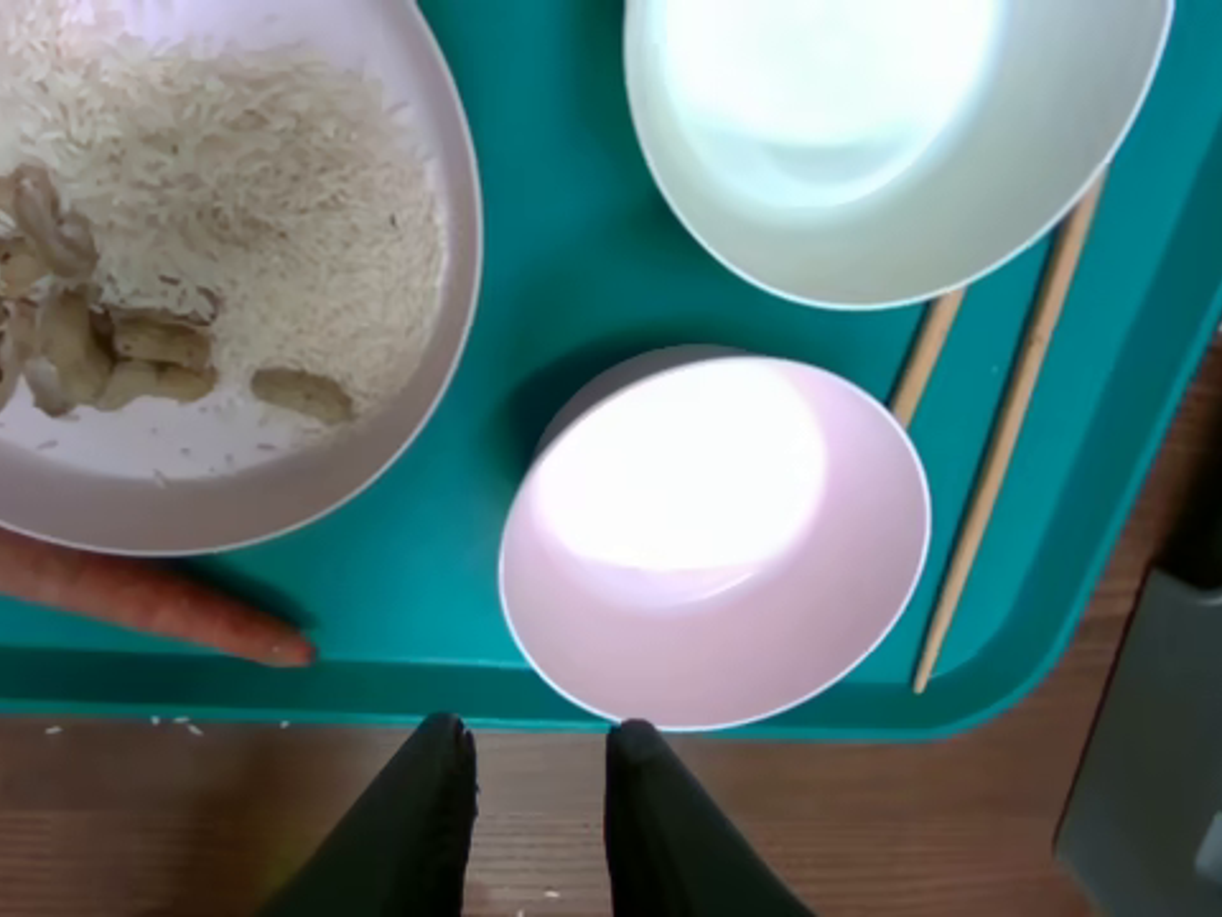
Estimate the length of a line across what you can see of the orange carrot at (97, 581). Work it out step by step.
Actual size ≈ 1.8 cm
Endpoints: (86, 615), (106, 557)
Size in the image = √((106 - 86)² + (615 - 557)²) = 61 px
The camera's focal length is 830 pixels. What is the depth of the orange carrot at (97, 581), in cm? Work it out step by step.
Depth = focal length · actual size / size in the image = 830 · 1.8 / 61 = 24.5 cm
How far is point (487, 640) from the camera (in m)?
0.290
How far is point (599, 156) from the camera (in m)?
0.224
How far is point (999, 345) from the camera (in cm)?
25.7
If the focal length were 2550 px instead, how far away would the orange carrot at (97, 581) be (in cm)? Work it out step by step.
Depth = focal length · actual size / size in the image = 2550 · 1.8 / 61 = 75.2 cm
